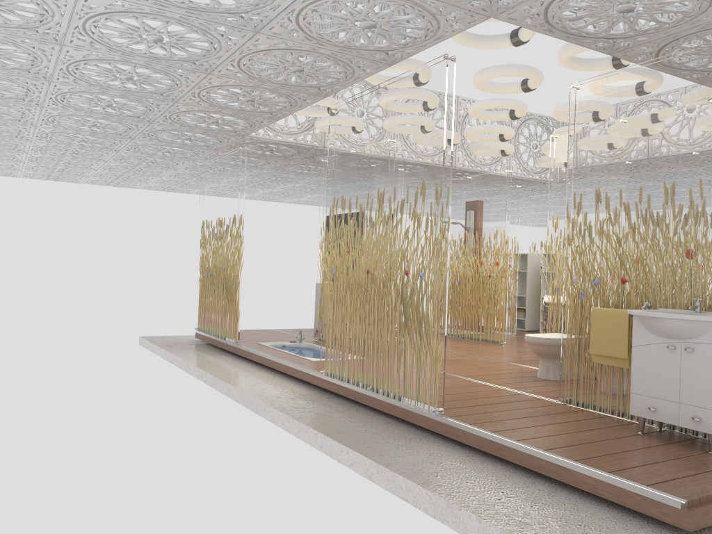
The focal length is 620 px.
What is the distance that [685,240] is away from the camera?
13.6 feet

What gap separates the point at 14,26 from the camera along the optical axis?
15.5 ft

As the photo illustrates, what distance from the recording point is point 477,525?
3.02m

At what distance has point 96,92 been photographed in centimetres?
645

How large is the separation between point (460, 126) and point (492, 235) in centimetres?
216

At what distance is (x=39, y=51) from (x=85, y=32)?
78 cm

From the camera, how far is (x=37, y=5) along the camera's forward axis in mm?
4309

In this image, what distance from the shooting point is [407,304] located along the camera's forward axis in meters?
4.76

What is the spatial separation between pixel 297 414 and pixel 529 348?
4841 millimetres

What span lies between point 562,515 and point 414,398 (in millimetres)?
1682

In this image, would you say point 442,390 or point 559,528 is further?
point 442,390

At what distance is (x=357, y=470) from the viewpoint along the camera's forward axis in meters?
4.01

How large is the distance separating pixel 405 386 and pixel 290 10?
112 inches

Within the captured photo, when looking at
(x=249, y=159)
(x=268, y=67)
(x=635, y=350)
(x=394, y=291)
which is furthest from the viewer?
(x=249, y=159)

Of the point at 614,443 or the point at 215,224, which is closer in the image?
the point at 614,443

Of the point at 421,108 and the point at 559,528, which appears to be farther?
the point at 421,108

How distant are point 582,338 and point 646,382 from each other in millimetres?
852

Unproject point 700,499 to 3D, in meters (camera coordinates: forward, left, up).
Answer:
(2.93, -1.64, -1.11)

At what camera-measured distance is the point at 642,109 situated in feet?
14.7

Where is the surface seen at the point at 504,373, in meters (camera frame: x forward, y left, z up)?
(6.46, -1.56, -1.12)

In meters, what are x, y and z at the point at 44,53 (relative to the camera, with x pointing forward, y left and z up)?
(5.30, 2.67, 1.84)

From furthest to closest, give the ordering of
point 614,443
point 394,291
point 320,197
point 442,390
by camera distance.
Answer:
point 320,197 → point 394,291 → point 442,390 → point 614,443

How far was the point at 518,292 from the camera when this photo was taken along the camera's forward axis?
11950 millimetres
